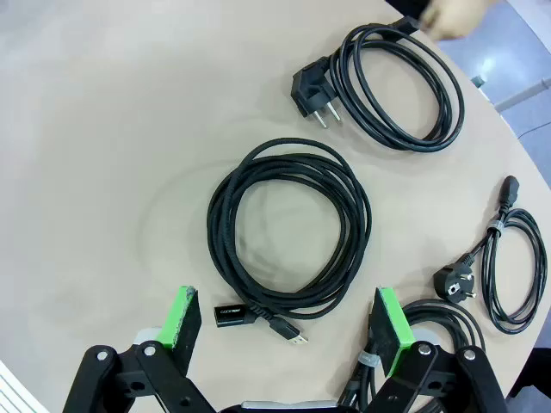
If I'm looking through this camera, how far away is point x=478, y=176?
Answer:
About 30.6 cm.
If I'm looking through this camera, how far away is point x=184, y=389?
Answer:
About 7.7 cm.
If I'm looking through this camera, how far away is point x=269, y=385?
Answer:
About 24.0 cm.
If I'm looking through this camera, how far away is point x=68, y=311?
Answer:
About 21.6 cm.
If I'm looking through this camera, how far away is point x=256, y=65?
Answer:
About 27.2 cm.
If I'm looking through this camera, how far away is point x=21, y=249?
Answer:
About 21.3 cm.
